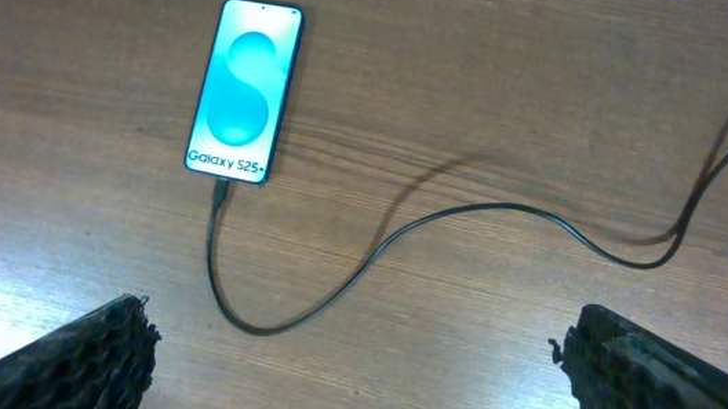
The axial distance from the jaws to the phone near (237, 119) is 11.5 inches.
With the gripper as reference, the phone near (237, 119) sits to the left.
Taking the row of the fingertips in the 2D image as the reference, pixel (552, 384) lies below it.
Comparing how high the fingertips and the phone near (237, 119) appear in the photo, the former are lower.
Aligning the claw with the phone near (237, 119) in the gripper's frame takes 4.3 inches to the left and 2.2 inches down.
